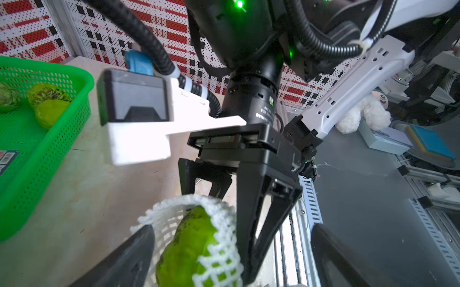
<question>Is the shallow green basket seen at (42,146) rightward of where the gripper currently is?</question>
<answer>no</answer>
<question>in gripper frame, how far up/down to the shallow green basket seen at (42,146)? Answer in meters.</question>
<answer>0.038 m down</answer>
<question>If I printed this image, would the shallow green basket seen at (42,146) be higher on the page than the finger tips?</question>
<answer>yes</answer>
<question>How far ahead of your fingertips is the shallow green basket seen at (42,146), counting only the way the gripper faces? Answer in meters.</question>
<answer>0.169 m</answer>
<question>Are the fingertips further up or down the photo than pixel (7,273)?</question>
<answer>up</answer>
